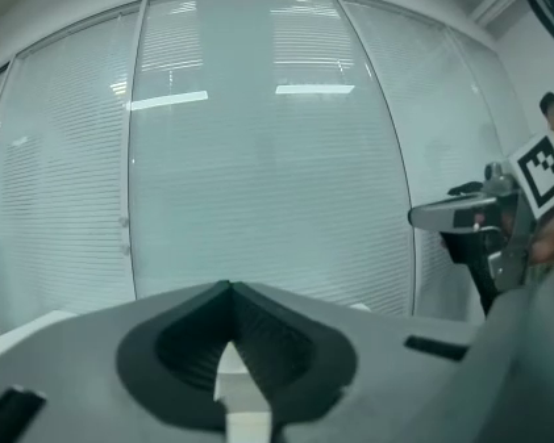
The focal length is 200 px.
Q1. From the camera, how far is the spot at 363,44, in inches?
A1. 29.3

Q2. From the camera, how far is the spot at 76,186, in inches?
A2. 20.6

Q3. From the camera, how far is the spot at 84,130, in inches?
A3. 20.3

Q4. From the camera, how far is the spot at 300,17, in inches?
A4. 26.8

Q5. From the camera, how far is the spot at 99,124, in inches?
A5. 20.8

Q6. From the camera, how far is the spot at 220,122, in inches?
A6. 24.6

